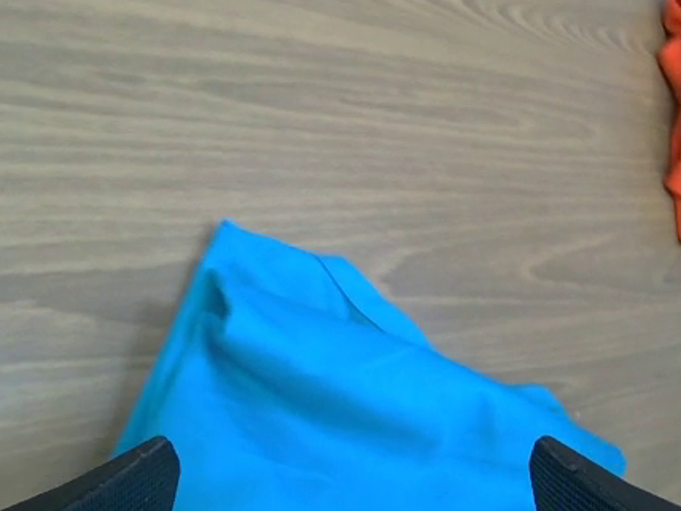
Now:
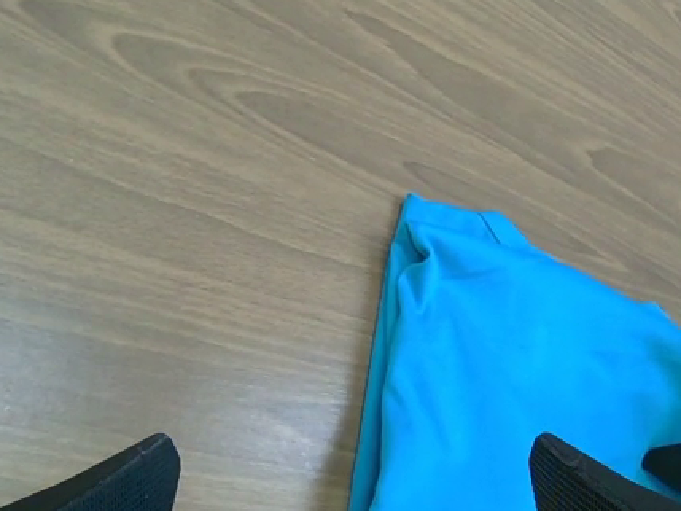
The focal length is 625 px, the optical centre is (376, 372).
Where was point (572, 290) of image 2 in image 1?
[395, 509]
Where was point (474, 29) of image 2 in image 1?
[170, 198]
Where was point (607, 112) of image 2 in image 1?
[397, 205]
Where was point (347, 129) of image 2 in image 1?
[14, 471]
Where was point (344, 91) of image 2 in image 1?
out of view
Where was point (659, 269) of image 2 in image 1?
[512, 376]
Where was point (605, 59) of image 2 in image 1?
[378, 129]
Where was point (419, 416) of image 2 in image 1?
out of view
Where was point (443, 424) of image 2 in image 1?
out of view
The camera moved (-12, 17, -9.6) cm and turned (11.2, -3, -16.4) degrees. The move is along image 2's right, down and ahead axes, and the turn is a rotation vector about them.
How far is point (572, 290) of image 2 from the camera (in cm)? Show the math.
In image 1: (395, 509)
Lens distortion: small
With the camera's turn undone = (395, 509) rotated by (-11.2, 3, 16.4) degrees = (369, 648)
Shift in y = 648 - 290 = 358 px
Pixels from centre = 648 - 372 = 276 px
Depth = (focal length * move down - pixels from centre * move ahead) / shift = (625 * 17 - 276 * (-9.6)) / 358 = (10625 - (-2649.6)) / 358 = 13274.6 / 358 = 37.1 cm
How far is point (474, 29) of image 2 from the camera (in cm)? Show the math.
In image 1: (170, 198)
Lens distortion: small
With the camera's turn undone = (170, 198) rotated by (-11.2, 3, 16.4) degrees = (250, 281)
Shift in y = 281 - 29 = 252 px
Pixels from centre = 281 - 372 = -91 px
Depth = (focal length * move down - pixels from centre * move ahead) / shift = (625 * 17 - (-91) * (-9.6)) / 252 = (10625 - 873.6) / 252 = 9751.4 / 252 = 38.7 cm
